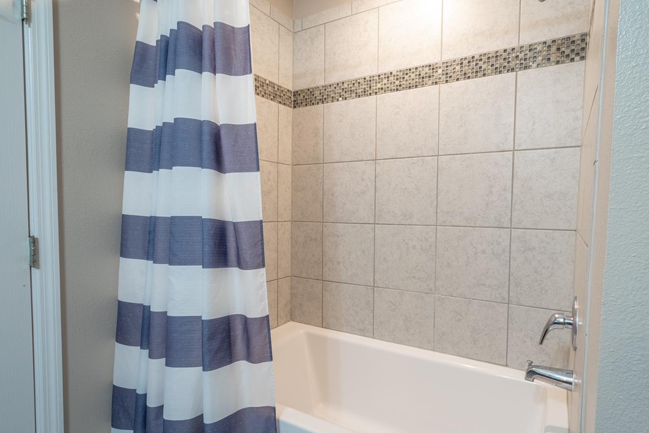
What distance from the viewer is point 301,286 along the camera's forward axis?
2.07 metres

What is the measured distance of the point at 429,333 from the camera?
1.65m

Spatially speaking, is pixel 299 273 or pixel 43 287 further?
pixel 299 273

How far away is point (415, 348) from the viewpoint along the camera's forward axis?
5.55ft

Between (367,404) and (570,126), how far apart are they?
163 centimetres

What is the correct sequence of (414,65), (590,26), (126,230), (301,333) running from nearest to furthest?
(590,26) → (126,230) → (414,65) → (301,333)

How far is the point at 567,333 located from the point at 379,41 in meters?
1.65

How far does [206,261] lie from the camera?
1.09 m

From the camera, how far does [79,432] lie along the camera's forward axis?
3.91ft

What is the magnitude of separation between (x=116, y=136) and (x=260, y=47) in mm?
938

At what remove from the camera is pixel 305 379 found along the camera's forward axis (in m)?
1.88

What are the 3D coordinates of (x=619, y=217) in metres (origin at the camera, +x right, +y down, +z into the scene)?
(0.33, 0.00, 0.35)

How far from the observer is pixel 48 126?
1.10 meters

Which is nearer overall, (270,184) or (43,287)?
(43,287)

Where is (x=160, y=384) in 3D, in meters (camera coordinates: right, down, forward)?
(-0.55, 0.57, 1.16)

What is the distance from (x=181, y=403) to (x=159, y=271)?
426 mm

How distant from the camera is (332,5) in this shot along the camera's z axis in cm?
191

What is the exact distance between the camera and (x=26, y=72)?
1070 millimetres

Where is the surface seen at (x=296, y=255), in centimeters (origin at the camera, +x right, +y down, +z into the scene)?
(-17, 25, 209)

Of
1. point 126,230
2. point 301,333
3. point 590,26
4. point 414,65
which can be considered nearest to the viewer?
point 590,26

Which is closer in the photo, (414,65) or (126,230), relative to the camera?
(126,230)

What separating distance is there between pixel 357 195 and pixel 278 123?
2.09 ft

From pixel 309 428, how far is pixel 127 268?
86cm
